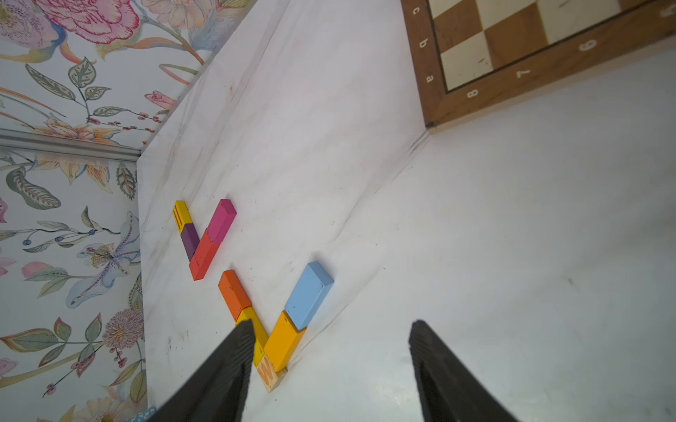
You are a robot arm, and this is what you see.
<question>how much to nudge the hand left or right for the light blue block seen at column 309, row 294</question>
<answer>left: 2.2 centimetres</answer>
<question>How much more forward travel do the fingers need to be level with the light blue block seen at column 309, row 294?</question>
<answer>10.8 centimetres</answer>
